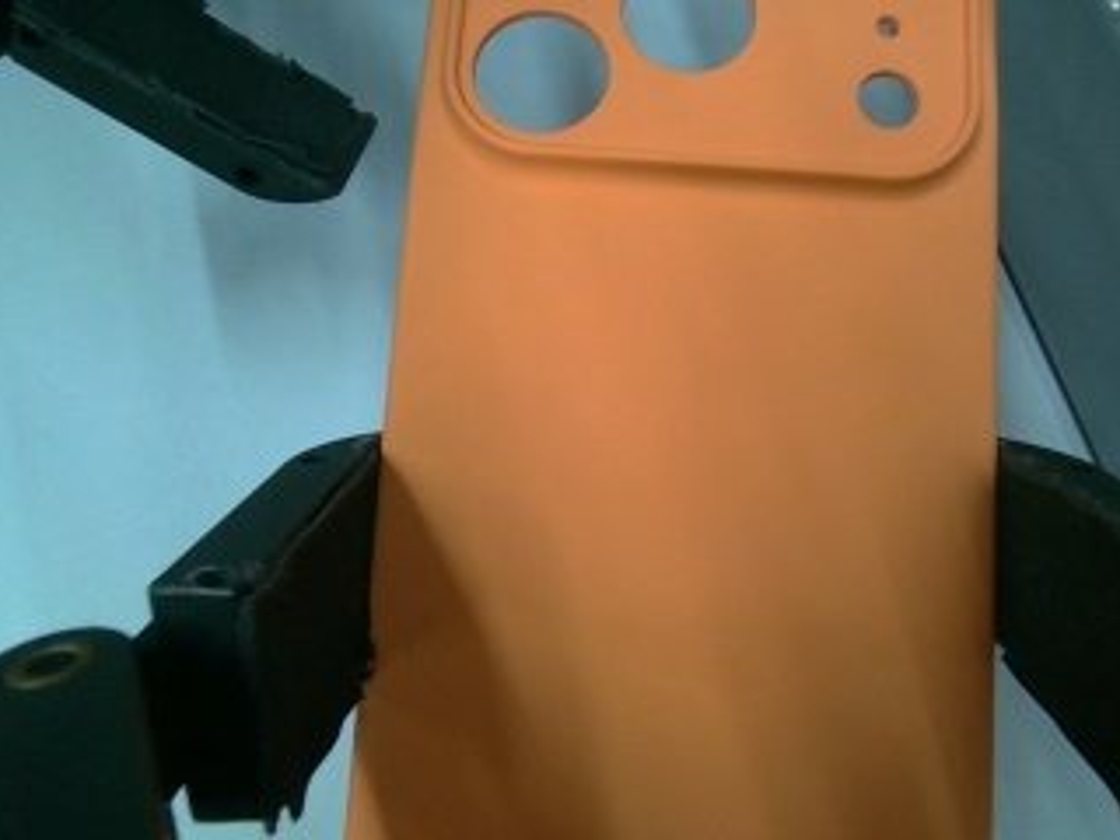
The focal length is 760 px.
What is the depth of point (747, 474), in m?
0.080
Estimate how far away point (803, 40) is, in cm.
8.4
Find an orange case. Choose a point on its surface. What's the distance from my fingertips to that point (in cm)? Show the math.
Where the fingertips would meet: at (664, 464), depth ≈ 11.2 cm
Orange case: at (684, 554), depth ≈ 8.0 cm
Forward = object depth - fingertip depth = 8.0 - 11.2 = -3.2 cm
Right of the fingertips ≈ 0.0 cm
Down from the fingertips ≈ 0.8 cm
Distance = sqrt(forward^2 + right^2 + down^2) = sqrt((-3.2)^2 + 0.0^2 + 0.8^2) = 3.3 cm
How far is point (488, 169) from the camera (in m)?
0.083
